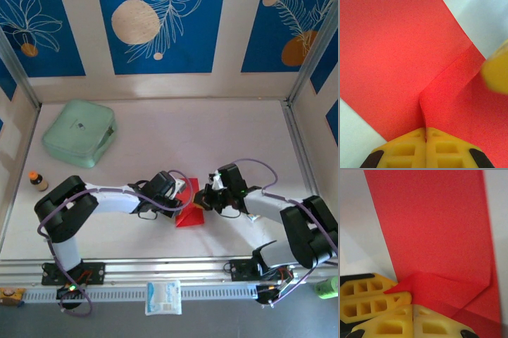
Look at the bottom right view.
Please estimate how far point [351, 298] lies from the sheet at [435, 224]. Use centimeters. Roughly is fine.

9

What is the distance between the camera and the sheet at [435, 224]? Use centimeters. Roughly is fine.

10

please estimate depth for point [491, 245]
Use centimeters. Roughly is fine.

8

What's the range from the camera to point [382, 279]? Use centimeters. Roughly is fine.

14

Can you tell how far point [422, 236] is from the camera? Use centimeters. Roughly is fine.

11

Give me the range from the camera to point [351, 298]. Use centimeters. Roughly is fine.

12

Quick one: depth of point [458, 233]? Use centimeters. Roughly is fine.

9

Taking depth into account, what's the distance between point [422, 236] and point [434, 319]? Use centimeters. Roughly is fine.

6

